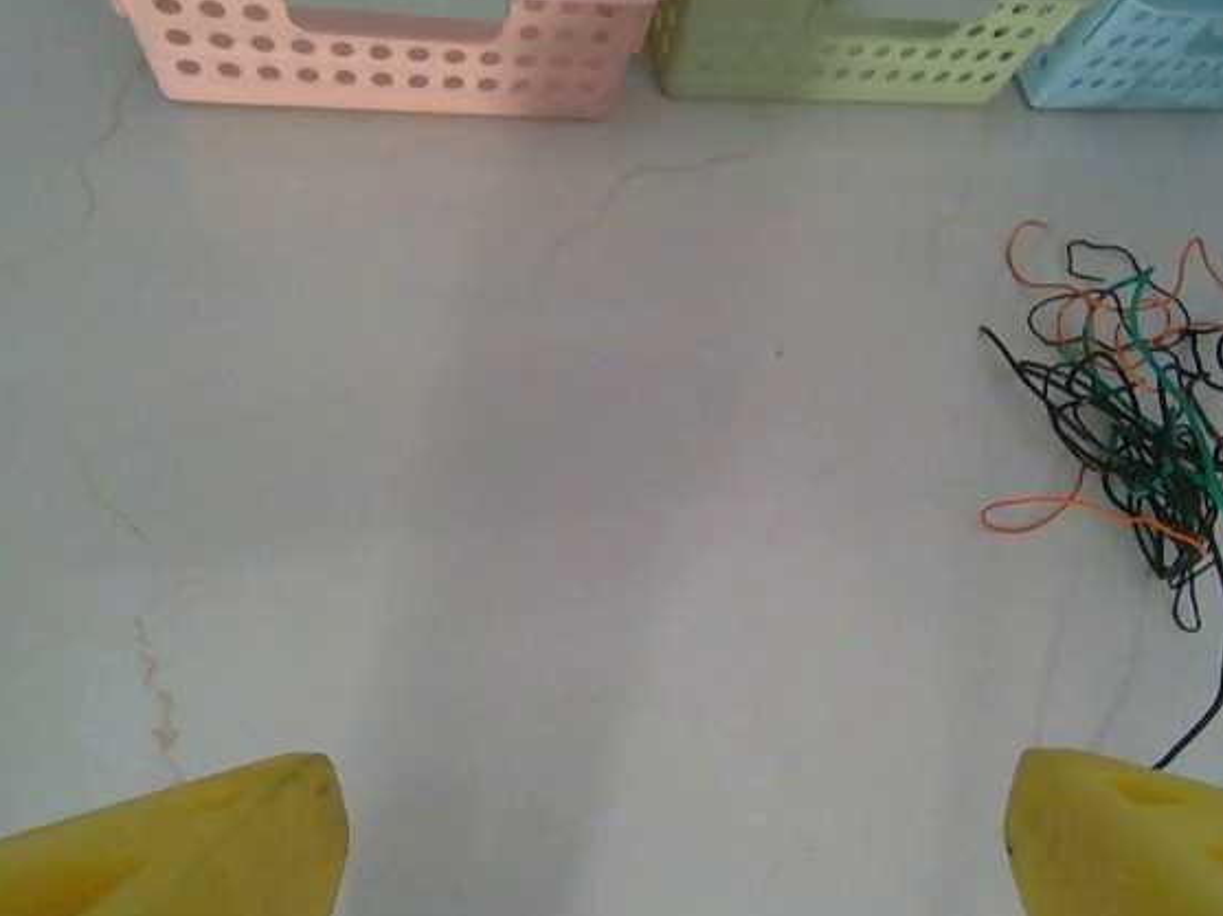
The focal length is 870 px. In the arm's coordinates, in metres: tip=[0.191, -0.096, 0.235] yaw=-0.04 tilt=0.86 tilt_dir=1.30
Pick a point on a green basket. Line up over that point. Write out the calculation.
Green basket: at (756, 23)
Where the gripper would land: (510, 813)
Gap right in the picture ≈ 0.082 m
Gap up in the picture ≈ 0.324 m
Picture right, in the arm's axes = (cos(yaw), sin(yaw)) = (cos(-0.04), sin(-0.04)) = (0.999, -0.040)
Picture up, in the arm's axes = (-sin(yaw), cos(yaw)) = (0.040, 0.999)
Move = gap right × picture right + gap up × picture up = 0.082 × (0.999, -0.040) + 0.324 × (0.040, 0.999) = (0.095, 0.320) m
Target = tip + move = (0.191, -0.096) + (0.095, 0.320) = (0.286, 0.224) m
Distance to move = √(0.095² + 0.320²) = 0.334 m
Already lined up (within 0.02 m)? 0.334 ≥ 0.02, so no
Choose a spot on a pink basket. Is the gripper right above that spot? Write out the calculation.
Pink basket: at (214, 23)
Where the gripper would land: (510, 813)
Gap right in the picture ≈ -0.131 m
Gap up in the picture ≈ 0.271 m
Picture right, in the arm's axes = (cos(yaw), sin(yaw)) = (cos(-0.04), sin(-0.04)) = (0.999, -0.040)
Picture up, in the arm's axes = (-sin(yaw), cos(yaw)) = (0.040, 0.999)
Move = gap right × picture right + gap up × picture up = -0.131 × (0.999, -0.040) + 0.271 × (0.040, 0.999) = (-0.120, 0.276) m
Target = tip + move = (0.191, -0.096) + (-0.120, 0.276) = (0.071, 0.180) m
Distance to move = √((-0.120)² + 0.276²) = 0.301 m
Lined up (within 0.02 m)? 0.301 ≥ 0.02, so no
